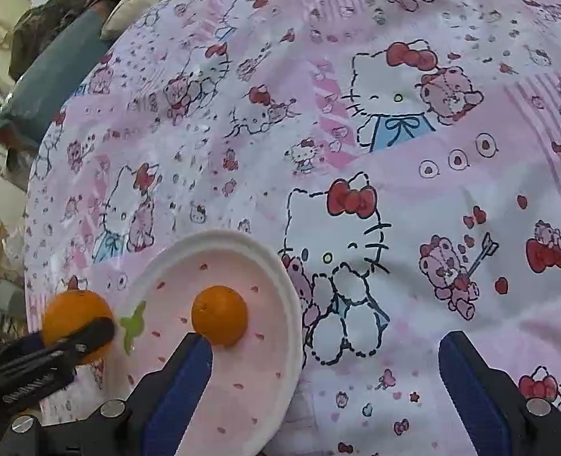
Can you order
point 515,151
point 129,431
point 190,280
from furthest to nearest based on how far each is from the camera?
1. point 190,280
2. point 515,151
3. point 129,431

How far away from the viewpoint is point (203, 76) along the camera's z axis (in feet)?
1.42

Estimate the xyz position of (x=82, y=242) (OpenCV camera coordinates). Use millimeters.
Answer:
(-250, 15, 392)

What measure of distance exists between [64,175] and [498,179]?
570mm

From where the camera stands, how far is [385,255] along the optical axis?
212 mm

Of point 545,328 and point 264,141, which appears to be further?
point 264,141

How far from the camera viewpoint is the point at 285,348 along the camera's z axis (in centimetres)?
22.1

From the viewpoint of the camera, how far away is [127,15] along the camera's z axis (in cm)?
68.2

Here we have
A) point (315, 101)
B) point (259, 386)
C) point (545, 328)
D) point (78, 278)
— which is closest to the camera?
point (545, 328)

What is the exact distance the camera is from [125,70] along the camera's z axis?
53.8 centimetres

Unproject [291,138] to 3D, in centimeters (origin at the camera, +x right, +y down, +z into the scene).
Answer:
(0.9, -8.1, 31.3)

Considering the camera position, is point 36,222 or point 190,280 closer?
point 190,280

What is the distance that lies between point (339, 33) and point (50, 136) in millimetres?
467

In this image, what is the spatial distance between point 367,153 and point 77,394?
14.36 inches

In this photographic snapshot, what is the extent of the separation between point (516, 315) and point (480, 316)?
2.2 cm

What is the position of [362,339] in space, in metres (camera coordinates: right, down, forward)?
(0.049, 0.067, 0.200)

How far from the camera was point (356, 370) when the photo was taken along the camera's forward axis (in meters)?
0.20

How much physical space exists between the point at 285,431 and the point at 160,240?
0.723ft

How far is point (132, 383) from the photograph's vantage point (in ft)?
0.89

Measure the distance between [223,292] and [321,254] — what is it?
0.08 m

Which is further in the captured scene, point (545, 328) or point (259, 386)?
point (259, 386)

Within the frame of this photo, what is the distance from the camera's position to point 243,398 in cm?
22.7

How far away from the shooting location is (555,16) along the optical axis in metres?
0.21
